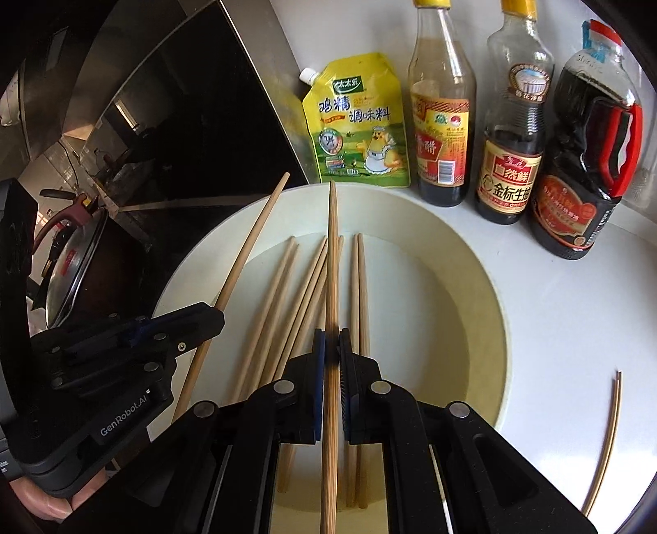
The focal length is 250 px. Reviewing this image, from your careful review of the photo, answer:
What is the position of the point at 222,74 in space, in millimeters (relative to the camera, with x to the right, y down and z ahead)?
(-115, -220, 185)

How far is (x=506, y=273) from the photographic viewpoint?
21.0 centimetres

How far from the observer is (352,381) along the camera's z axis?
0.271 feet

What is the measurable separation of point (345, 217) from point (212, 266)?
0.147 meters

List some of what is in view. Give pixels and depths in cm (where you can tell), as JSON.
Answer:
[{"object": "lidded pot", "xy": [74, 271]}, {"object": "yellow pouch", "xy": [357, 123], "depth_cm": 26.3}, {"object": "white counter", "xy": [575, 321]}]

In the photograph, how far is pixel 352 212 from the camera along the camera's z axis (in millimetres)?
228

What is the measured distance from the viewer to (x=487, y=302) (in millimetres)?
136

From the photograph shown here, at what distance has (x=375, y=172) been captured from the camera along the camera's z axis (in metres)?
0.294

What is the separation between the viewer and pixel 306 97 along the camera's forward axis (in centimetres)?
25.2

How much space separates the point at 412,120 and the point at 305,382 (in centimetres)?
28.2

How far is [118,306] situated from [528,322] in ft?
1.472

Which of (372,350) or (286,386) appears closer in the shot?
(286,386)

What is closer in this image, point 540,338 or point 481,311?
point 481,311

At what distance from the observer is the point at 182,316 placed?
12.9cm

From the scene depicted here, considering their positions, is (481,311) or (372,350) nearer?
(481,311)

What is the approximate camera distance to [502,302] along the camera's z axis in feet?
0.402

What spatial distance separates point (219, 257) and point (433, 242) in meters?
0.208

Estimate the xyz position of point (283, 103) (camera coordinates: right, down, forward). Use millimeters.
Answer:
(-53, -200, 232)
